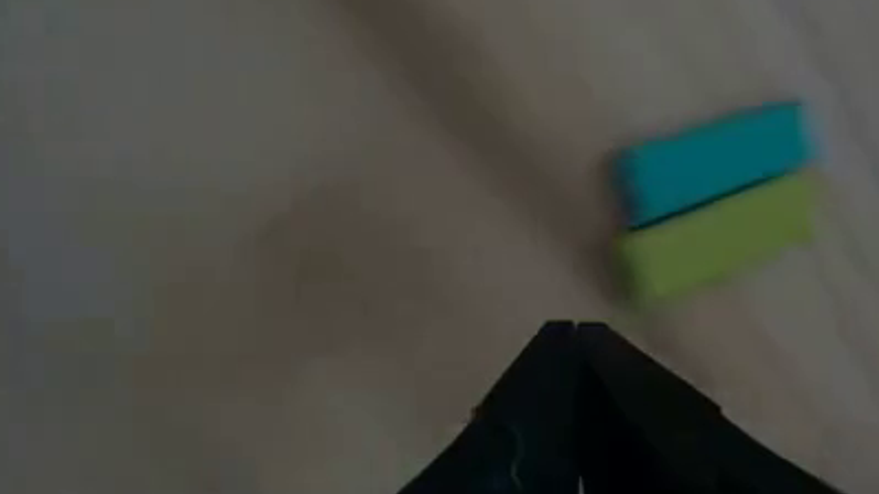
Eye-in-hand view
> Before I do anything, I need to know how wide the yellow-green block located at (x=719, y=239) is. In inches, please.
Best guess: 1 in.
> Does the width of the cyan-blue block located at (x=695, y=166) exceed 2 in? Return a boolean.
False
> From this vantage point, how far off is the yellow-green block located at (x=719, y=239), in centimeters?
Depth: 25 cm.
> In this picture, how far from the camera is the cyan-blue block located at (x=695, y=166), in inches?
Estimated at 10 in.
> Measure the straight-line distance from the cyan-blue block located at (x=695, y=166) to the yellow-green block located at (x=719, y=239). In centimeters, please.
About 3 cm apart.
